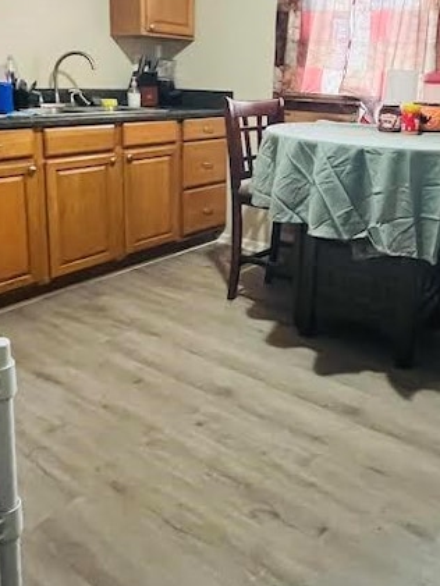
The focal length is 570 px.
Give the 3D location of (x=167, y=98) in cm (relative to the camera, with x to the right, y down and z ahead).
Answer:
(-35, -133, 371)

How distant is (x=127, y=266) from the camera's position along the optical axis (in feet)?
11.0

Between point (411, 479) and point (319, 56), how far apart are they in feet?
7.36

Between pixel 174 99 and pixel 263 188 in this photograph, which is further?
pixel 174 99

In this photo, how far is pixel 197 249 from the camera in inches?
146

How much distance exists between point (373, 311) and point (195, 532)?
1.14 metres

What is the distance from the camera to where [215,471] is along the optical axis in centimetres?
174

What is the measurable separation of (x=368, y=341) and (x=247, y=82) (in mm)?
1853

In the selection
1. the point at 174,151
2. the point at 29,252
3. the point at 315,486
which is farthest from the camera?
the point at 174,151

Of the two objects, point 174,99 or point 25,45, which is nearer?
point 25,45

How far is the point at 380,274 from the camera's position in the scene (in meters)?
2.23

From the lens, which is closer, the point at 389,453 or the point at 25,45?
the point at 389,453

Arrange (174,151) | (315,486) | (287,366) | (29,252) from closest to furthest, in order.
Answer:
(315,486), (287,366), (29,252), (174,151)

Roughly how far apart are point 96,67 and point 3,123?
119 centimetres

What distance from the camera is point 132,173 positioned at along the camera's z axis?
3118 millimetres

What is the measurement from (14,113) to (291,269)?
157 cm

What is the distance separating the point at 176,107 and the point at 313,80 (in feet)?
3.53

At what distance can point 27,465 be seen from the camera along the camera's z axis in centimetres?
178

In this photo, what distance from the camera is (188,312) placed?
277 cm

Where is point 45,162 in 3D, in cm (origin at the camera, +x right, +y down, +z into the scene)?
(-82, -63, 271)

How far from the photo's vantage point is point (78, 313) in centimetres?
277

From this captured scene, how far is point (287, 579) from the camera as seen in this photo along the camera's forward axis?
1401 mm

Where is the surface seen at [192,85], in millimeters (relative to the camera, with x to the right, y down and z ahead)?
(-185, -1416, 3699)
